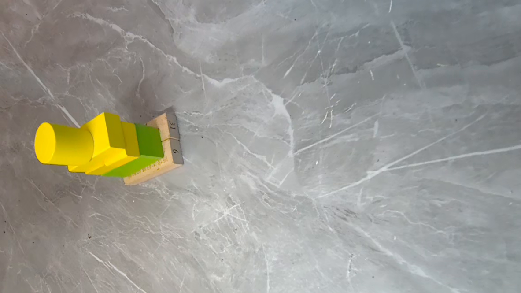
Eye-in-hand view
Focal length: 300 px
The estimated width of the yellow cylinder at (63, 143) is 2.9 centimetres.
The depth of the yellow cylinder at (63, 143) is 23.1 centimetres.
